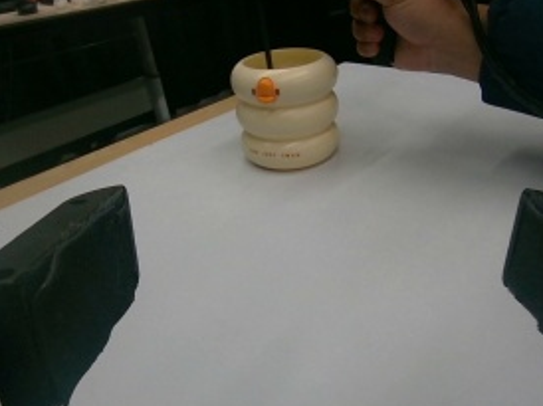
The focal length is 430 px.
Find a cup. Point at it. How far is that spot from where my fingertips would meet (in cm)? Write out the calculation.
Where the fingertips would meet: at (310, 207), depth ≈ 10.8 cm
Cup: at (286, 105), depth ≈ 39.6 cm
Forward = object depth - fingertip depth = 39.6 - 10.8 = 28.8 cm
Right of the fingertips ≈ -1.0 cm
Down from the fingertips ≈ -10.6 cm
Straight-line distance = sqrt(forward^2 + right^2 + down^2) = sqrt(28.8^2 + (-1.0)^2 + (-10.6)^2) = 30.7 cm
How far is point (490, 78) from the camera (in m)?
0.347
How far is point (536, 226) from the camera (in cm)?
8.5
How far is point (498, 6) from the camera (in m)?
0.327
